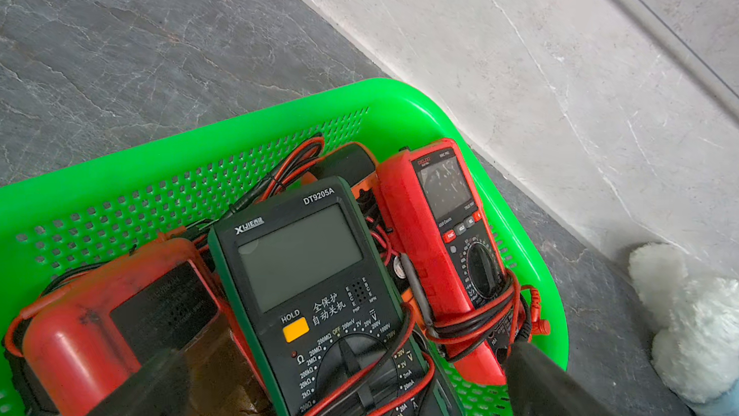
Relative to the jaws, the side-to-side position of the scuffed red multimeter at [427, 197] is 2.4 inches to the right.
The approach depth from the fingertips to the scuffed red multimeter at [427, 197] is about 6.2 inches.
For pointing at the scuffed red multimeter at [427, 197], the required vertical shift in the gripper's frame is down.
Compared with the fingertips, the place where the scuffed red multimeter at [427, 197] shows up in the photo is higher.
